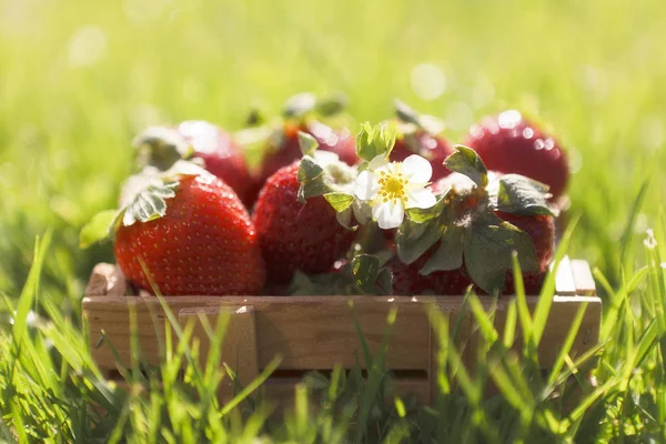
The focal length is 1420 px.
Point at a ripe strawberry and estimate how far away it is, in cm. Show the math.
Position in the image: (476, 233)
Edges: (393, 274), (545, 200)
Size in pixels = sqrt((545 - 393)^2 + (274 - 200)^2) = 169 px
Real size: about 4.5 cm
Distance = focal length * real size / size in pixels = 1420 * 4.5 / 169 = 37.8 cm
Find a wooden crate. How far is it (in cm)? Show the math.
Position in the image: (323, 330)
Edges: (92, 330), (598, 325)
Size in pixels = sqrt((598 - 92)^2 + (330 - 325)^2) = 506 px
Real size: about 13.8 cm
Distance = focal length * real size / size in pixels = 1420 * 13.8 / 506 = 38.7 cm
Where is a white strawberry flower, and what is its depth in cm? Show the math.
Position in the image: (395, 189)
Edges: (361, 200), (432, 173)
Size in pixels = sqrt((432 - 361)^2 + (200 - 173)^2) = 76 px
Real size: about 2.0 cm
Distance = focal length * real size / size in pixels = 1420 * 2.0 / 76 = 37.4 cm
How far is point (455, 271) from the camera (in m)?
0.39
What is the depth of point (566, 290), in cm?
39.1
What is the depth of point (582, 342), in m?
0.39
